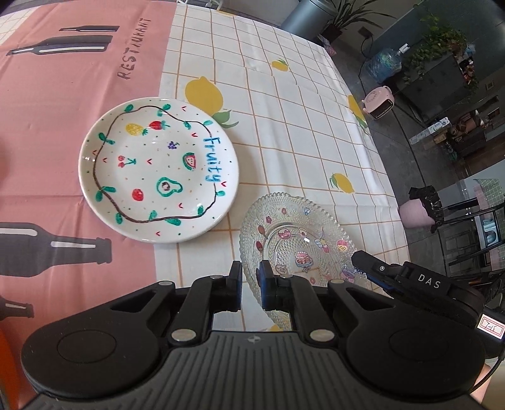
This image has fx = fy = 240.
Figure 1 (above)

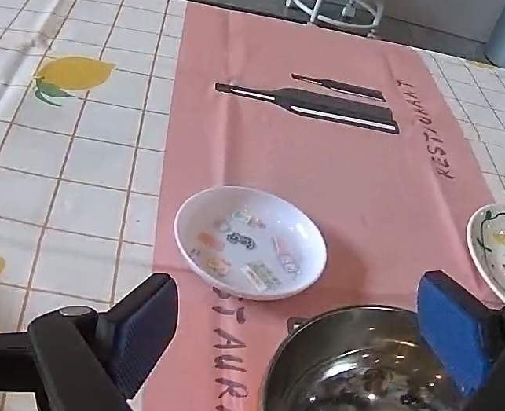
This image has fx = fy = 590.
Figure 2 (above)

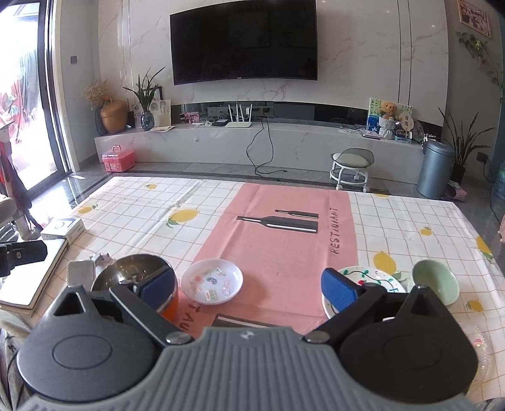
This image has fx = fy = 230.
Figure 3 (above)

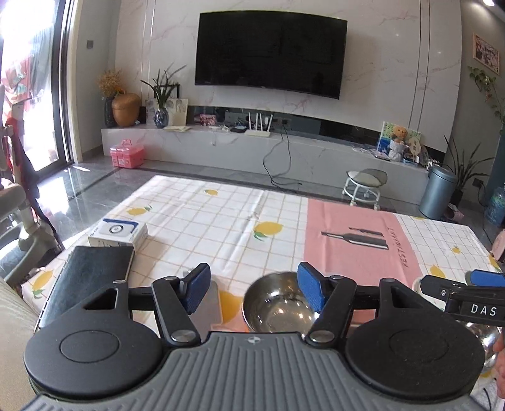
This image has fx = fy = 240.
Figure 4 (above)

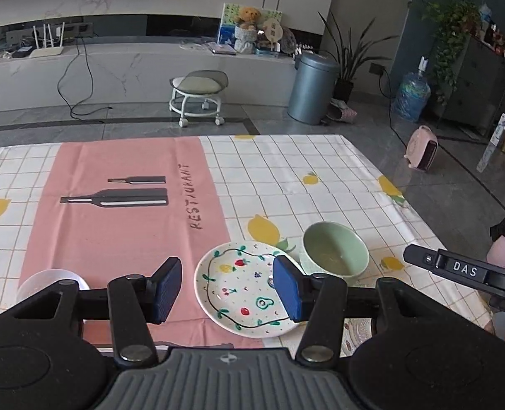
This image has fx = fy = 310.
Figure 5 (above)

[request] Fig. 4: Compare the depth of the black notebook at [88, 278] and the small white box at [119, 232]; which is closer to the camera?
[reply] the black notebook
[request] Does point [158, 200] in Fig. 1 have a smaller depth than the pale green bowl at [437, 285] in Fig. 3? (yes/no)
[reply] yes
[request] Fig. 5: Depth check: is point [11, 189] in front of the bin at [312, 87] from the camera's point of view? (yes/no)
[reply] yes
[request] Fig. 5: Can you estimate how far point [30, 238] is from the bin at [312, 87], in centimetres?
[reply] 165.7 cm
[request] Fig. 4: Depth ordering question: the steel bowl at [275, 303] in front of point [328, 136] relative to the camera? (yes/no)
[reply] yes
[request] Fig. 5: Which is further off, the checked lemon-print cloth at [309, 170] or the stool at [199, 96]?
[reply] the stool
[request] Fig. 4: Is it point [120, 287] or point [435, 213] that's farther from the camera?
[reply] point [435, 213]
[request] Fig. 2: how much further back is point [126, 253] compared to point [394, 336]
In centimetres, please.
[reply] 8.7 cm
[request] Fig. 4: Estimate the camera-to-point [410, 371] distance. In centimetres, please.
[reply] 3.7 cm
